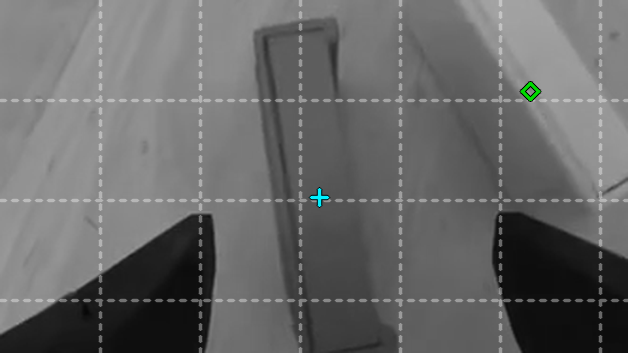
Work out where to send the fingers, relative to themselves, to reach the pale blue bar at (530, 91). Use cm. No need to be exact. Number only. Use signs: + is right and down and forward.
[3, -3, 1]

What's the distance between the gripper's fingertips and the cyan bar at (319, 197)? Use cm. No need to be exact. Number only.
1

